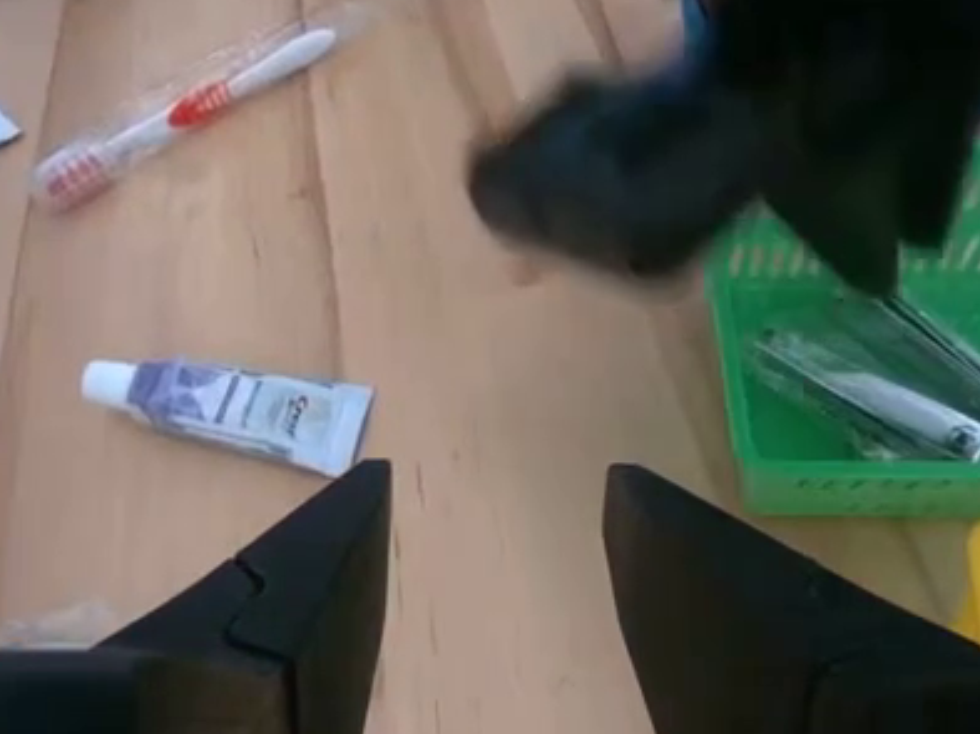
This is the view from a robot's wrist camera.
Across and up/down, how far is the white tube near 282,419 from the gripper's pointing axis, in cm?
6.5 to the left; 6.4 down
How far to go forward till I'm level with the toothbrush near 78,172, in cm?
27.3
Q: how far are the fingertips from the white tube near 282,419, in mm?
181
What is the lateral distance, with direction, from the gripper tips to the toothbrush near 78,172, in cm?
17.4 to the left
